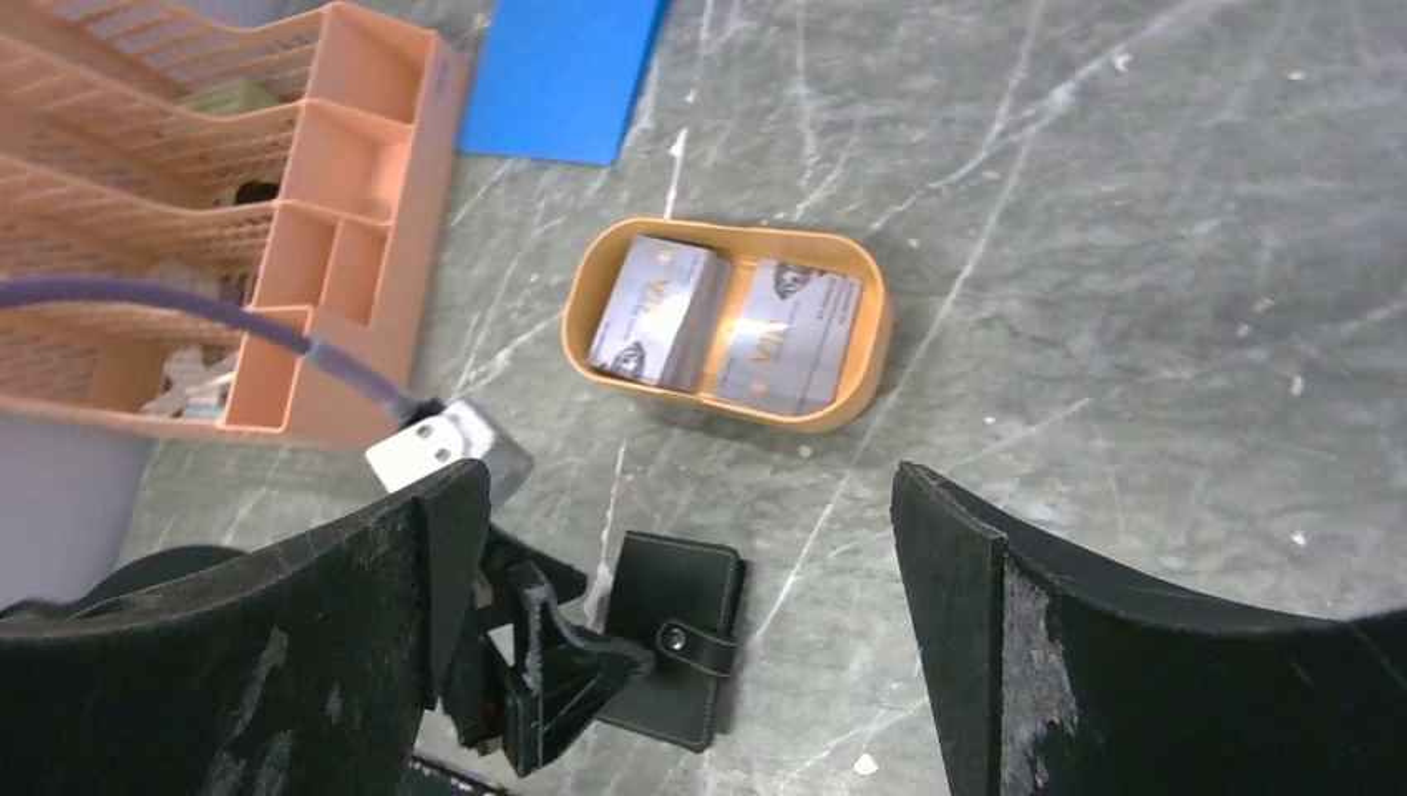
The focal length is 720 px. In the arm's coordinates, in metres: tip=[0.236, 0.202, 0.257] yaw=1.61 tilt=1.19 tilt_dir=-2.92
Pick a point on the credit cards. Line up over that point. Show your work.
Credit cards: at (666, 305)
Where the gripper would land: (908, 555)
Offset right in the image: about -0.124 m
Offset up in the image: about 0.146 m
Image right, in the arm's axes = (cos(yaw), sin(yaw)) = (cos(1.61), sin(1.61)) = (-0.039, 0.999)
Image up, in the arm's axes = (-sin(yaw), cos(yaw)) = (-0.999, -0.039)
Move = offset right * image right + offset up * image up = -0.124 * (-0.039, 0.999) + 0.146 * (-0.999, -0.039) = (-0.141, -0.130) m
New position = tip + move = (0.236, 0.202) + (-0.141, -0.130) = (0.095, 0.072) m
Distance to move = sqrt((-0.141)^2 + (-0.130)^2) = 0.192 m
Lined up to begin with (within 0.02 m)? 0.192 >= 0.02, so no
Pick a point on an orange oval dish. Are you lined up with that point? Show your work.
Orange oval dish: at (870, 357)
Where the gripper would land: (908, 555)
Offset right in the image: about -0.004 m
Offset up in the image: about 0.093 m
Image right, in the arm's axes = (cos(yaw), sin(yaw)) = (cos(1.61), sin(1.61)) = (-0.039, 0.999)
Image up, in the arm's axes = (-sin(yaw), cos(yaw)) = (-0.999, -0.039)
Move = offset right * image right + offset up * image up = -0.004 * (-0.039, 0.999) + 0.093 * (-0.999, -0.039) = (-0.093, -0.008) m
New position = tip + move = (0.236, 0.202) + (-0.093, -0.008) = (0.143, 0.194) m
Distance to move = sqrt((-0.093)^2 + (-0.008)^2) = 0.093 m
Lined up (within 0.02 m)? 0.093 >= 0.02, so no
